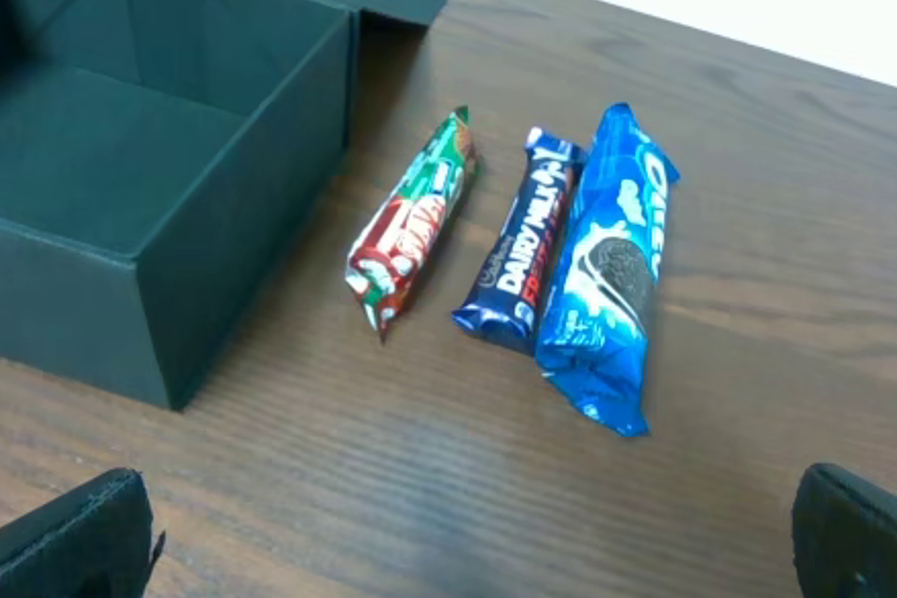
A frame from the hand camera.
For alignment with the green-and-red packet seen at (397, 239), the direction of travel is left.
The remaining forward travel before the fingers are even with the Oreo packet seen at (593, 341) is 14.4 cm.
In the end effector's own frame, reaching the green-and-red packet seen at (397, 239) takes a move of 2.9 cm to the left, 3.2 cm down and 19.5 cm forward.
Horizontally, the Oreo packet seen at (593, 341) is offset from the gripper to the right.
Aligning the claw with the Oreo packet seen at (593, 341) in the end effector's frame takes 4.8 cm to the right and 5.3 cm down.
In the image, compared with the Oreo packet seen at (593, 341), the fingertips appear lower.
